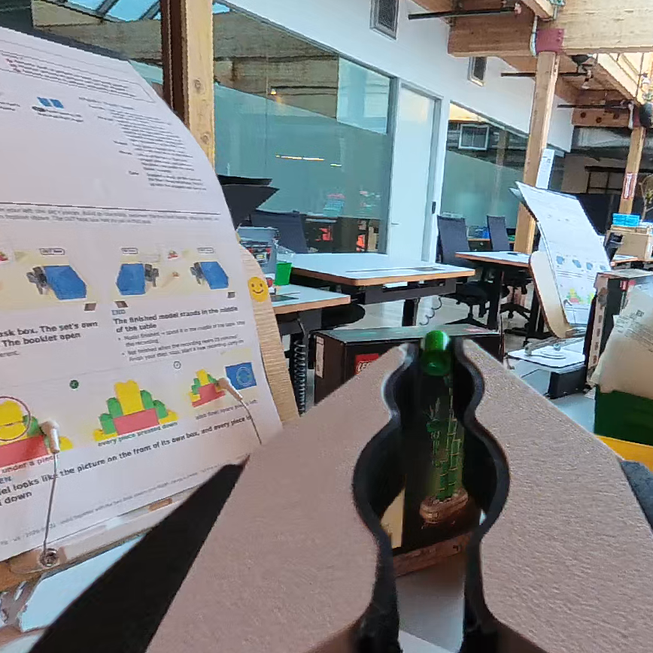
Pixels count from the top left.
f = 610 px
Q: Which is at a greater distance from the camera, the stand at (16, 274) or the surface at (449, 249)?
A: The surface at (449, 249).
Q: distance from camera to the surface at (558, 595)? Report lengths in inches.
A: About 2.6 in.
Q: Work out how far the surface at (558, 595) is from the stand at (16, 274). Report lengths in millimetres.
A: About 473 mm.
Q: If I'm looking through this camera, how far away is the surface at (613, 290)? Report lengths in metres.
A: About 1.237 m.
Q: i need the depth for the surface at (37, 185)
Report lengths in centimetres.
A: About 50.4 cm.
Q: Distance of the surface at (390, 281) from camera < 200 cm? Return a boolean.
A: False
